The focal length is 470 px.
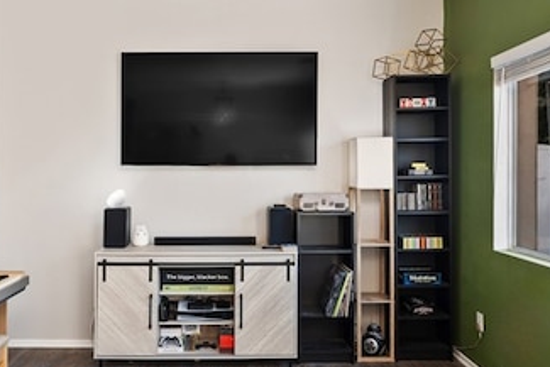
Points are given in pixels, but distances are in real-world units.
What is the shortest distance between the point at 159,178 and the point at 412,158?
1876mm

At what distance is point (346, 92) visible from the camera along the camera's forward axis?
3.63 meters

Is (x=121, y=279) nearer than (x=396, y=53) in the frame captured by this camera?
Yes

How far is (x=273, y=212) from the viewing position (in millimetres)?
3360

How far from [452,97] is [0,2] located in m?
3.41

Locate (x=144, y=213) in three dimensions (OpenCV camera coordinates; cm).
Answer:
(-99, 23, 348)

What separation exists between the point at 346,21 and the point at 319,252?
1.74 m

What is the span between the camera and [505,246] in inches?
119

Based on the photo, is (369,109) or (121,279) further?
(369,109)

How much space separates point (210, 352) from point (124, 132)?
167 cm

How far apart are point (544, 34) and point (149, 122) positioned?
8.02 ft

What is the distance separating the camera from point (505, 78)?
9.75 ft

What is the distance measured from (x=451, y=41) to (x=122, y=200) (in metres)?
2.68

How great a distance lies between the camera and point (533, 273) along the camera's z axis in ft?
8.71

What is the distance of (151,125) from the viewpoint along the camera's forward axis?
3.42m

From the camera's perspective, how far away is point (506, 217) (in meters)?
3.03

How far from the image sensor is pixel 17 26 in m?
3.36

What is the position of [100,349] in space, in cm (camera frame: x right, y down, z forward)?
(-115, 109, 302)

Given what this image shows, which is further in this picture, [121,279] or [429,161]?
[429,161]

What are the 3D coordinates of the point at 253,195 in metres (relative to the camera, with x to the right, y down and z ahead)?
(-0.18, 0.09, 3.57)

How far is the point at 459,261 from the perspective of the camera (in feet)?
11.4
